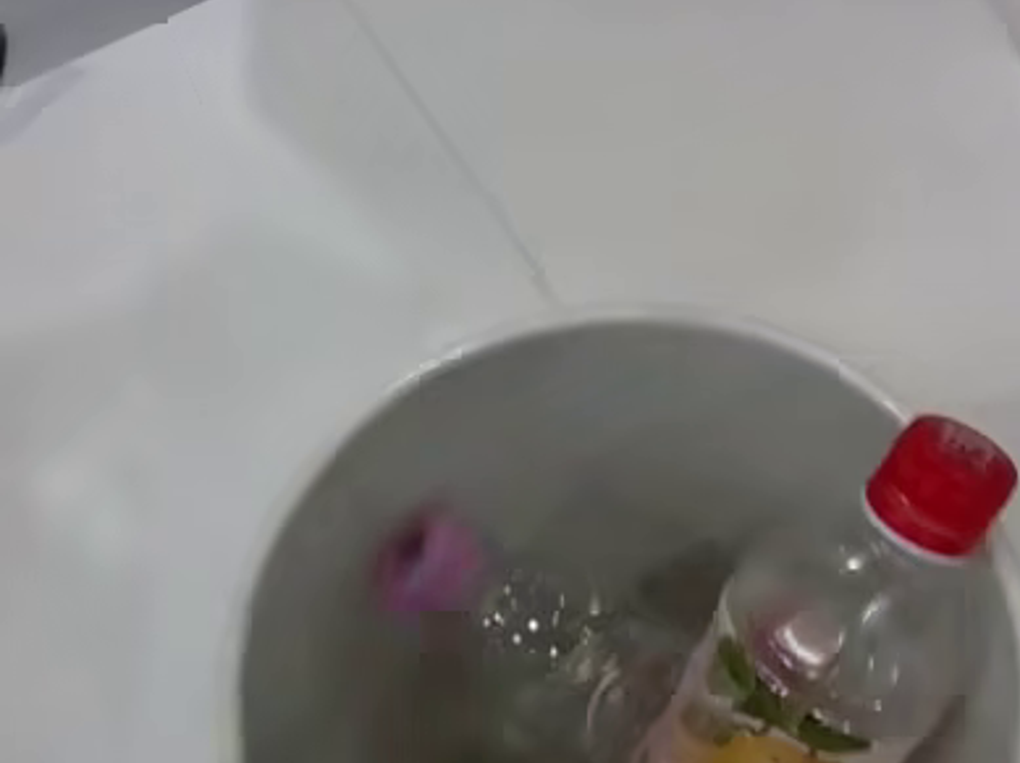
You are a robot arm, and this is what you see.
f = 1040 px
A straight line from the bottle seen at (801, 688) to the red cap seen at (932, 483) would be 6 cm long.
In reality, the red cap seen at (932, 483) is 3 cm wide.
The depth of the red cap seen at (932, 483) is 25 cm.
